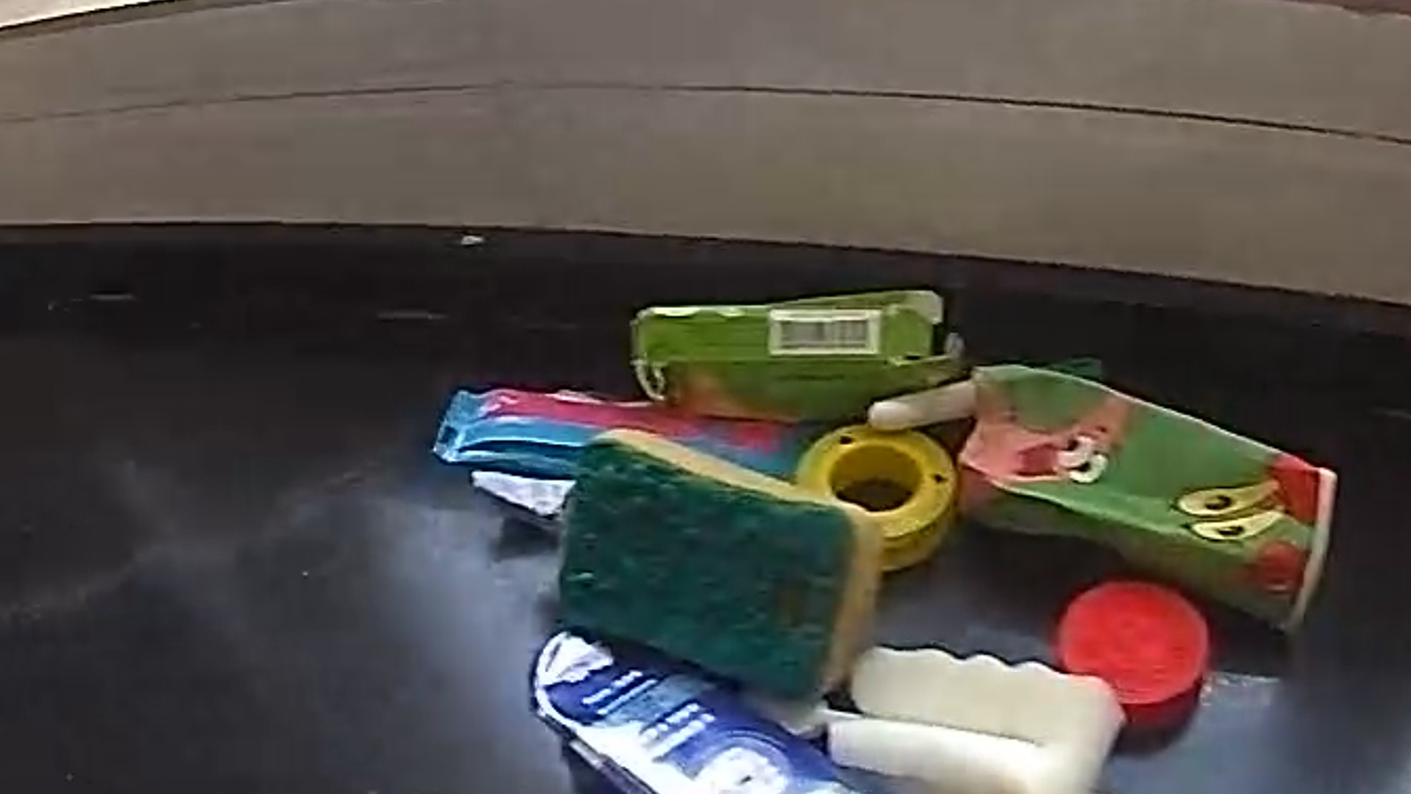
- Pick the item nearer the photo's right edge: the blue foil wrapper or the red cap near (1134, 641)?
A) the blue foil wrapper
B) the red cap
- B) the red cap
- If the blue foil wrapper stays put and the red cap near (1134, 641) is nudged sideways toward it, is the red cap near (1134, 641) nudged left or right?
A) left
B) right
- A) left
